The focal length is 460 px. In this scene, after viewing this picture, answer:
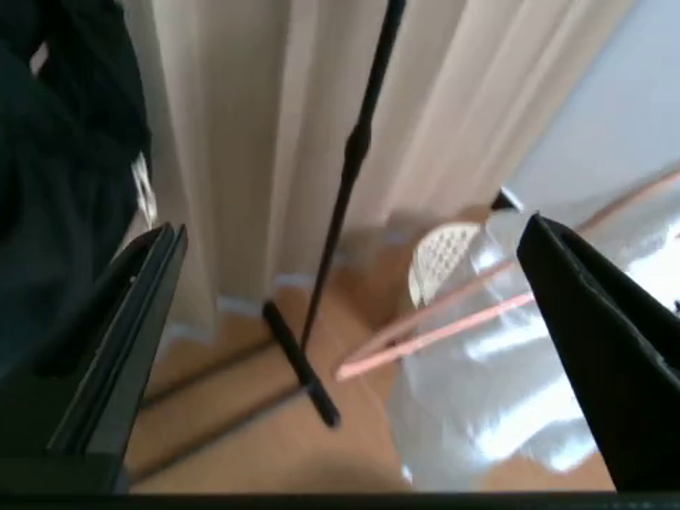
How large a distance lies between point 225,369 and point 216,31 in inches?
35.40

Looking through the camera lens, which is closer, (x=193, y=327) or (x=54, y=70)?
(x=54, y=70)

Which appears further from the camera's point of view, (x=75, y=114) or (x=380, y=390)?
(x=380, y=390)

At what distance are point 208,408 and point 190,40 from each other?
0.906 m

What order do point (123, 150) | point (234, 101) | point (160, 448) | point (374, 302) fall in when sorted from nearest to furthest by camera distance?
1. point (123, 150)
2. point (234, 101)
3. point (160, 448)
4. point (374, 302)

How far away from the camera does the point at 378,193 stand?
118.5 cm

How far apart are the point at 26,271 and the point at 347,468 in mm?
1006

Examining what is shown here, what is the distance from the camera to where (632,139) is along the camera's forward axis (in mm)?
1293

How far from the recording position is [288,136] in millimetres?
852

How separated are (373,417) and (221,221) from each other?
0.660 meters

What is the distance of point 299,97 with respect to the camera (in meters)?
0.783

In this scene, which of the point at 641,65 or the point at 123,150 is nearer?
the point at 123,150

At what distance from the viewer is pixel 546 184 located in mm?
1560

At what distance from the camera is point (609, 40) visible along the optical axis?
1.239 metres

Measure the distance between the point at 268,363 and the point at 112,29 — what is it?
99.9 centimetres

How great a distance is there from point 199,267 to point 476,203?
1.076 m

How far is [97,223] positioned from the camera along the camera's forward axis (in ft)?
1.282

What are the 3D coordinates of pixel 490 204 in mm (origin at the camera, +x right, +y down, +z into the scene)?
(547, -184, 1712)

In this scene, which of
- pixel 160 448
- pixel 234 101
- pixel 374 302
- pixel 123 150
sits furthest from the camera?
pixel 374 302

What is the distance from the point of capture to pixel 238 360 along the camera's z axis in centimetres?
127.0

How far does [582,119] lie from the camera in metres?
1.378

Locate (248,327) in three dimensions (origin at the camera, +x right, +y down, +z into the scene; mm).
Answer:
(-269, 213, 1333)

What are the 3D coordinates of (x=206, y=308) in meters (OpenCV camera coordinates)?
(-0.348, 0.138, 1.177)
